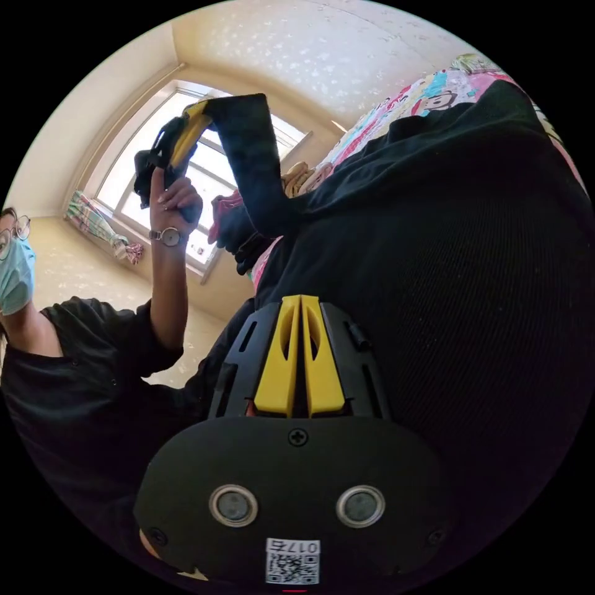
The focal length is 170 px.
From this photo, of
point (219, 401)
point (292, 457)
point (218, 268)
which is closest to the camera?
point (292, 457)

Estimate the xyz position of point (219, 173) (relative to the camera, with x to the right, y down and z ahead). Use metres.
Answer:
(-0.744, -1.214, 1.265)

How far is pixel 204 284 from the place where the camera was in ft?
4.76

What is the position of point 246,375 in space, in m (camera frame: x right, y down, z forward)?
(-0.022, 0.031, 0.068)

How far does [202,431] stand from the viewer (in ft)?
0.14

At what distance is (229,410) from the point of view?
0.181 feet

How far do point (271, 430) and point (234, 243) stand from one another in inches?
30.59

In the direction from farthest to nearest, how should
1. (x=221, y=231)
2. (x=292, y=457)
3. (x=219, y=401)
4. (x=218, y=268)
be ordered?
(x=218, y=268), (x=221, y=231), (x=219, y=401), (x=292, y=457)

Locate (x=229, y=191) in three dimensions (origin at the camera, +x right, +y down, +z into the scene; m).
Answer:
(-0.655, -1.041, 1.355)

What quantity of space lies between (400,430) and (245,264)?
818mm

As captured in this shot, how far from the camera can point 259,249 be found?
2.356ft

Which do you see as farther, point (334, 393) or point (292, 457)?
point (334, 393)

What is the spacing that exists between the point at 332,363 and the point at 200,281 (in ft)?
5.38

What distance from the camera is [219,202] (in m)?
0.61

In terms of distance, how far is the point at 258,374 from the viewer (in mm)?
69

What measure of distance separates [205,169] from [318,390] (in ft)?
6.32

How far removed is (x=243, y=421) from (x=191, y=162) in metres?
2.00

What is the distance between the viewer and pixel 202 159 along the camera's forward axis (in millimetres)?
1162

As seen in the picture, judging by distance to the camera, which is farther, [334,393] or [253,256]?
[253,256]

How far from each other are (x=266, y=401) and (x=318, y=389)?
0.069 feet

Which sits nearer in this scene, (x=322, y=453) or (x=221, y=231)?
(x=322, y=453)

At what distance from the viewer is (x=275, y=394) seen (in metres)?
0.06

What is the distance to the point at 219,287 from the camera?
1.49 m
